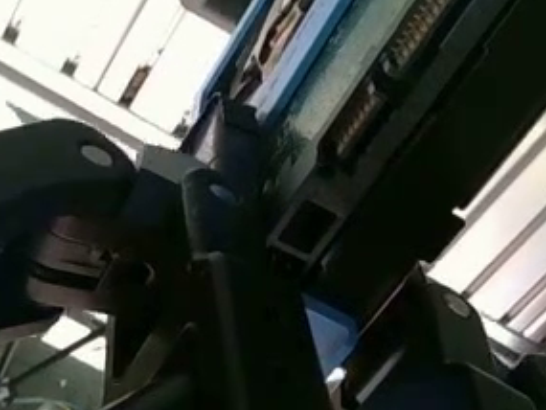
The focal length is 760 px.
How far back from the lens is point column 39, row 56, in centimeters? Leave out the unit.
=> 47
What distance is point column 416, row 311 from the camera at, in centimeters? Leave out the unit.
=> 12
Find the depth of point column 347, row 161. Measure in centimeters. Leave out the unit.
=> 11
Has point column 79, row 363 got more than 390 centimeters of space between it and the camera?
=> No.
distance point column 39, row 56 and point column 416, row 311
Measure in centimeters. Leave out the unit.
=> 40
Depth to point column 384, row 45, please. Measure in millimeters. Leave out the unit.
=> 111
